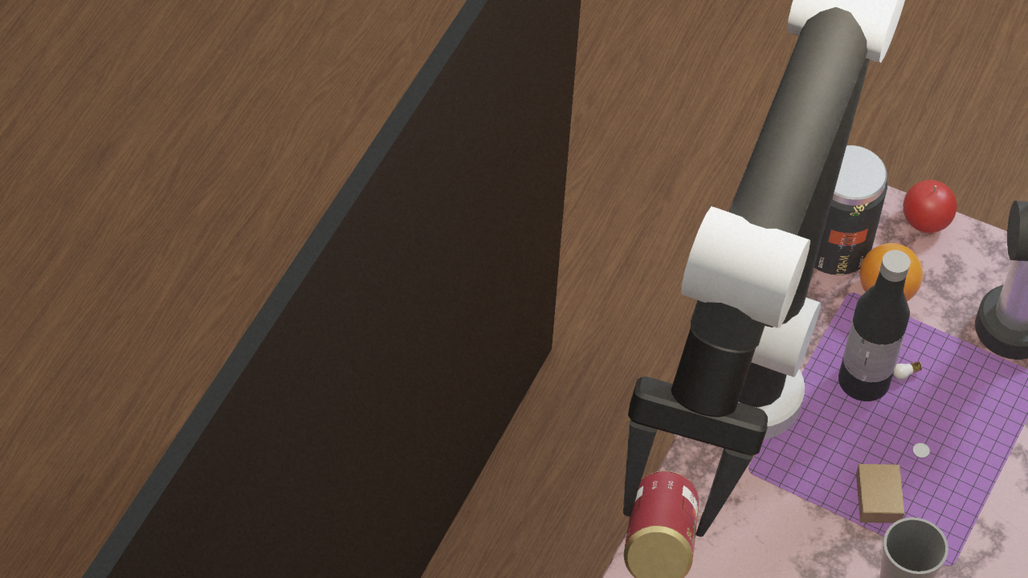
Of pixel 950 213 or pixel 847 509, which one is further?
pixel 950 213

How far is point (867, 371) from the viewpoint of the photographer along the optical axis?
9.136ft

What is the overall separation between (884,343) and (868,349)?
22mm

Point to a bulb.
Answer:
(906,370)

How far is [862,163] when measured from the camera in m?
2.85

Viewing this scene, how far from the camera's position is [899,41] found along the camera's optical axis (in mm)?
4029

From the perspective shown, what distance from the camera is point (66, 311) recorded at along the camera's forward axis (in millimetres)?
3660

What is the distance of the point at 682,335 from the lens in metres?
3.67

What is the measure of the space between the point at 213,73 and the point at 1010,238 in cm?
159.5

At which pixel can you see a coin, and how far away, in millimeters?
[921, 450], 2795 millimeters

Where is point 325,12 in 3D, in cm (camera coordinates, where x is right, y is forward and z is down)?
(-30.6, 402.2, -45.0)

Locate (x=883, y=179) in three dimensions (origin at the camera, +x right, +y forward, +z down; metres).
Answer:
(0.423, 2.833, -0.126)

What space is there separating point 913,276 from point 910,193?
0.13m

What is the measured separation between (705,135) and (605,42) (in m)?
0.24

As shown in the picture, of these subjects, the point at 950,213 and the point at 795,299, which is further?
the point at 950,213

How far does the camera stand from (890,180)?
386.0 cm

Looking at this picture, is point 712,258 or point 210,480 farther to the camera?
point 210,480

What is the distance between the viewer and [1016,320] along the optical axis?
2841 millimetres

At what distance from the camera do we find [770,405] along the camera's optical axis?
278.5cm
